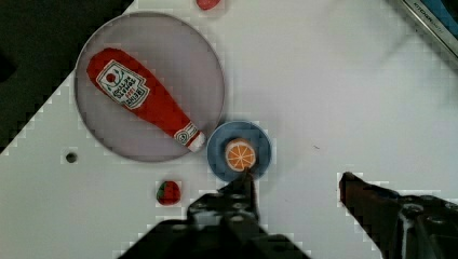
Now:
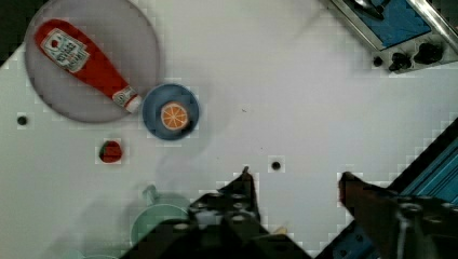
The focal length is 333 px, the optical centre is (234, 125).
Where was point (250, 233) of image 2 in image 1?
on the gripper
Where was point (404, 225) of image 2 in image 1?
on the gripper
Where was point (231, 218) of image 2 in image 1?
on the gripper
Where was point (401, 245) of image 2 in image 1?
on the gripper
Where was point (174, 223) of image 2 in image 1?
on the gripper
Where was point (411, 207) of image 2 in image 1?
on the gripper
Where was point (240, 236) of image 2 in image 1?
on the gripper
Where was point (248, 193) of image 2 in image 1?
on the gripper
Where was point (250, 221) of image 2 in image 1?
on the gripper
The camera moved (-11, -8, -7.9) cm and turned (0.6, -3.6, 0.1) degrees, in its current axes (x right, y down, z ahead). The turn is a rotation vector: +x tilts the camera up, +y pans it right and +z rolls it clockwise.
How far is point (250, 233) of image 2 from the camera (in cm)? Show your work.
Same point in image 1: it moves with the camera, so can't triangulate
Depth by eye ≈ 9.7 cm
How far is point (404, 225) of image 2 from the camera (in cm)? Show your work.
Same point in image 1: it moves with the camera, so can't triangulate
Depth by eye ≈ 11.5 cm
